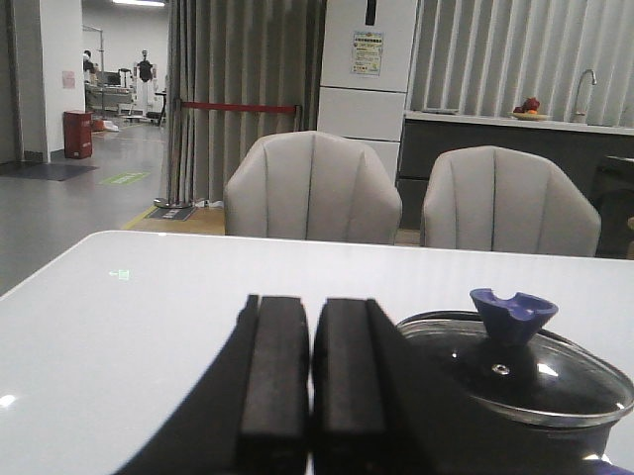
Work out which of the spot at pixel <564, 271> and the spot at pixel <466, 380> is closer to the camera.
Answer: The spot at pixel <466, 380>
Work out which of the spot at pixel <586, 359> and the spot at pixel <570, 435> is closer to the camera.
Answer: The spot at pixel <570, 435>
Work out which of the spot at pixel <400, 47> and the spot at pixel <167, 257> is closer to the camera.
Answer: The spot at pixel <167, 257>
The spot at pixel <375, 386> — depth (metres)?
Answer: 0.085 meters
